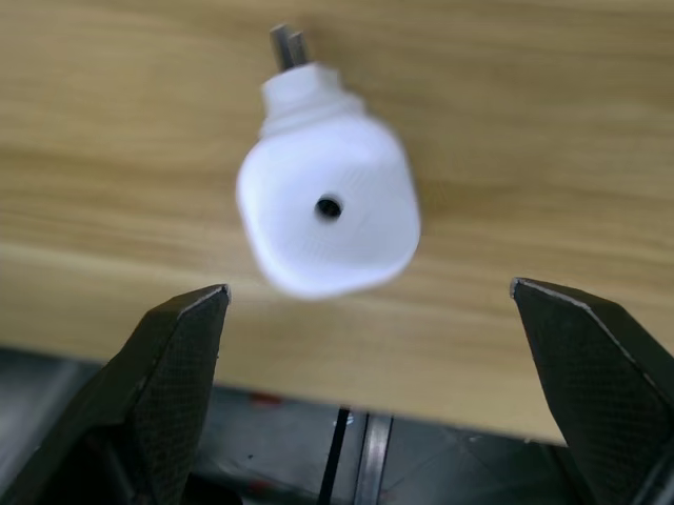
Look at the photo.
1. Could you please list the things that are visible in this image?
Visible are a white device with metal plug prongs, a light wooden surface, two dark gripper fingers, and a dark grey area beyond the edge of the surface.
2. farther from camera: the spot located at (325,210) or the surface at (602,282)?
The surface at (602,282)
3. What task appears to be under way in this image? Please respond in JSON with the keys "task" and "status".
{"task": "possibly picking up the white plug-in device from the wooden surface", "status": "the gripper is open and is not holding the device"}
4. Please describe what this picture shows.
The picture shows a slightly blurred view of a white, rounded device with metal prongs and a dark central hole lying on a light wooden surface, with two dark gripper fingers spread apart in the foreground.
